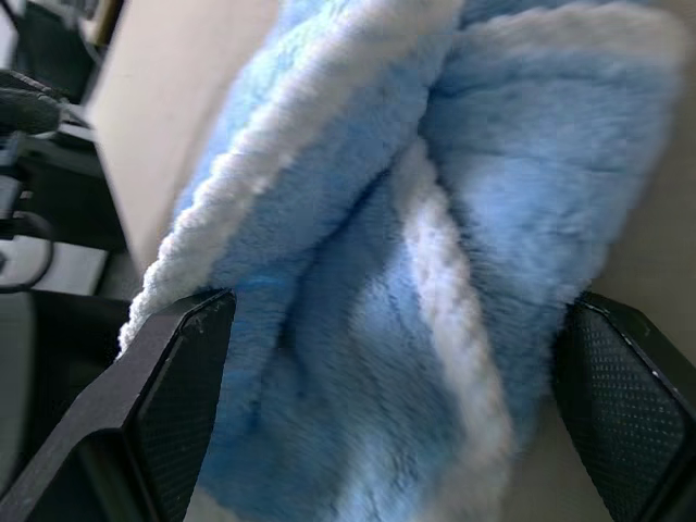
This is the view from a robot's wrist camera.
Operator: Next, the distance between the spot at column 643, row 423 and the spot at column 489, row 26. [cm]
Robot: 7.3 cm
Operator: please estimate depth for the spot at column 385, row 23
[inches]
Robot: 2.7 in
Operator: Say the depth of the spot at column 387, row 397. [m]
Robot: 0.085 m
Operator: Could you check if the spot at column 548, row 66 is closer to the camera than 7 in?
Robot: yes
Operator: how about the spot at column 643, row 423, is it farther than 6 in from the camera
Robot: no
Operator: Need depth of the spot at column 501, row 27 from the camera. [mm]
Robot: 79 mm
